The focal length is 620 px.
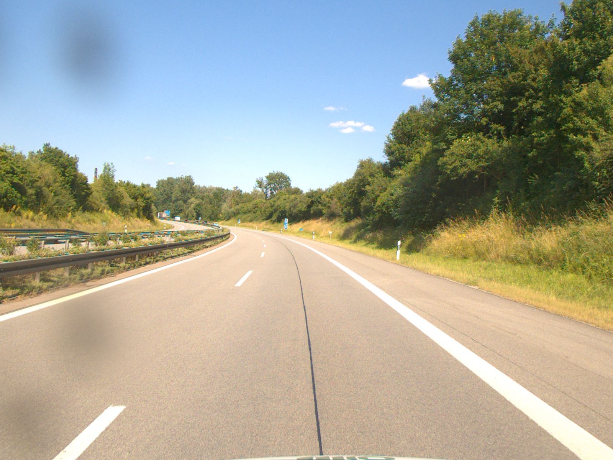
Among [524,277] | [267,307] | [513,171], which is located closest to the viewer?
[267,307]

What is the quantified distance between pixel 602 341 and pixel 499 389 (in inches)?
131

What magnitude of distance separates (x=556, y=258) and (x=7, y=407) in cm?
1949

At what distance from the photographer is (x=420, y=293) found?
584 inches

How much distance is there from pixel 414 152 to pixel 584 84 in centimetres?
3382

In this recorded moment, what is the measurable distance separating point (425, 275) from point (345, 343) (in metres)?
12.8

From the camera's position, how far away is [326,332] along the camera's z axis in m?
9.24

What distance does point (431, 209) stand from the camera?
44605 mm

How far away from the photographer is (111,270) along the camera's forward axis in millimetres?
20626

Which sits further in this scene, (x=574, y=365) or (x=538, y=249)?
(x=538, y=249)

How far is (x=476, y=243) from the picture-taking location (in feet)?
101

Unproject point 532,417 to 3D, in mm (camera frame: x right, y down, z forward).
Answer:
(1896, 1498, 5177)

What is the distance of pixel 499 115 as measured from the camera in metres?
37.8

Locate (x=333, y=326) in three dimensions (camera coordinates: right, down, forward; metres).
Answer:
(0.42, 1.47, 9.83)

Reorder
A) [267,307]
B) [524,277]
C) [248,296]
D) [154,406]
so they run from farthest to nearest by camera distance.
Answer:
[524,277], [248,296], [267,307], [154,406]

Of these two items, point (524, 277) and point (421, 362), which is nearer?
point (421, 362)

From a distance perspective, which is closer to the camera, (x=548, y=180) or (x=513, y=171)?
(x=548, y=180)

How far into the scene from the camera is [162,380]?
627 centimetres

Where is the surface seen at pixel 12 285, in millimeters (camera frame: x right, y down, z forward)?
(-6652, 1181, 14058)

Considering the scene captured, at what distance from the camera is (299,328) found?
31.7 ft

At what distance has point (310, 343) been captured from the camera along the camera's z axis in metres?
8.33

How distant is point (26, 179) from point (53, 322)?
5498cm

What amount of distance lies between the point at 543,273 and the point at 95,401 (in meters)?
18.4
